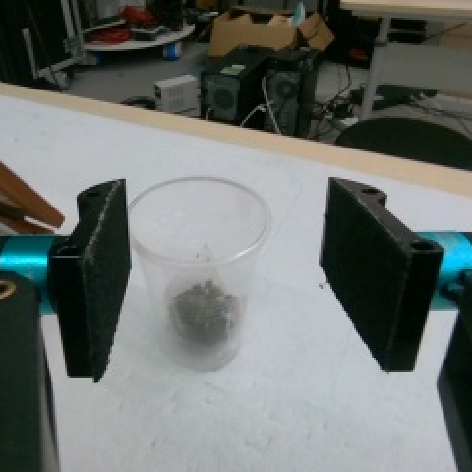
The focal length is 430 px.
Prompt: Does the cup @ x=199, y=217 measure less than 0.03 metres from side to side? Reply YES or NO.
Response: NO

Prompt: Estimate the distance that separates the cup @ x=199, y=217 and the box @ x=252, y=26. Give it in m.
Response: about 2.47 metres

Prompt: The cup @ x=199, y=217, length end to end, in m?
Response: about 0.10 metres

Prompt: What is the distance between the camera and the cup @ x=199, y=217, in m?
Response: about 0.23 metres

